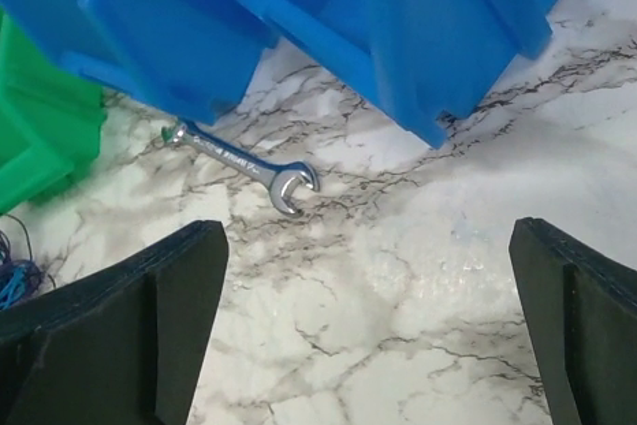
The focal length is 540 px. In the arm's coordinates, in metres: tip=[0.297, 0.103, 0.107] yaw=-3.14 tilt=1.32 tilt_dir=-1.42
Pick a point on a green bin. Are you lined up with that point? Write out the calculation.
Green bin: at (25, 118)
Going straight down, the gripper lands at: (490, 285)
Gap right in the picture ≈ -0.297 m
Gap up in the picture ≈ 0.131 m
Picture right, in the arm's axes = (cos(yaw), sin(yaw)) = (cos(-3.14), sin(-3.14)) = (-1.000, -0.002)
Picture up, in the arm's axes = (-sin(yaw), cos(yaw)) = (0.002, -1.000)
Move = gap right × picture right + gap up × picture up = -0.297 × (-1.000, -0.002) + 0.131 × (0.002, -1.000) = (0.297, -0.130) m
New position = tip + move = (0.297, 0.103) + (0.297, -0.130) = (0.594, -0.027) m
Distance to move = √(0.297² + (-0.130)²) = 0.324 m
Lined up (within 0.02 m)? 0.324 ≥ 0.02, so no
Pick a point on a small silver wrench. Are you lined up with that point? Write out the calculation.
Small silver wrench: at (280, 179)
Going straight down, the gripper lands at: (490, 285)
Gap right in the picture ≈ -0.113 m
Gap up in the picture ≈ 0.068 m
Picture right, in the arm's axes = (cos(yaw), sin(yaw)) = (cos(-3.14), sin(-3.14)) = (-1.000, -0.002)
Picture up, in the arm's axes = (-sin(yaw), cos(yaw)) = (0.002, -1.000)
Move = gap right × picture right + gap up × picture up = -0.113 × (-1.000, -0.002) + 0.068 × (0.002, -1.000) = (0.113, -0.068) m
New position = tip + move = (0.297, 0.103) + (0.113, -0.068) = (0.410, 0.035) m
Distance to move = √(0.113² + (-0.068)²) = 0.132 m
Lined up (within 0.02 m)? 0.132 ≥ 0.02, so no
